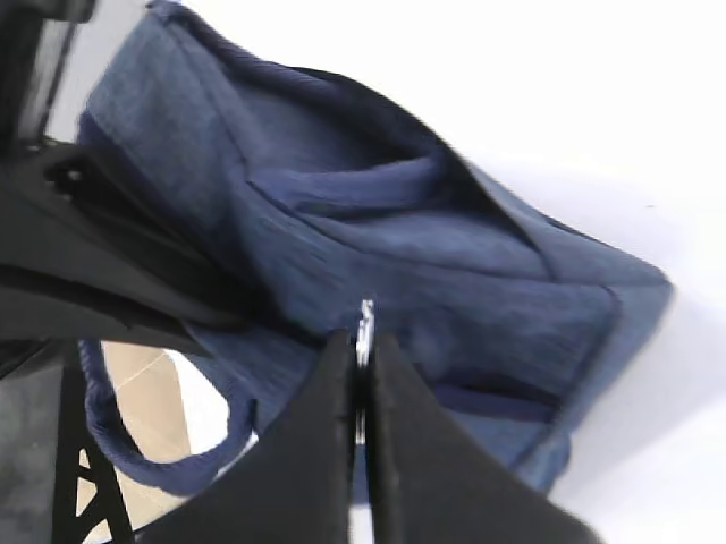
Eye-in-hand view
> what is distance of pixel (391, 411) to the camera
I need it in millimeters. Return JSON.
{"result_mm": 85}
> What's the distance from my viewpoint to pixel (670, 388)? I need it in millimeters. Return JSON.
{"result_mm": 263}
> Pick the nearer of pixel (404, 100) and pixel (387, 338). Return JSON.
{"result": "pixel (387, 338)"}
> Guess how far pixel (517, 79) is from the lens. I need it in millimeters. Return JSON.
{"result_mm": 379}
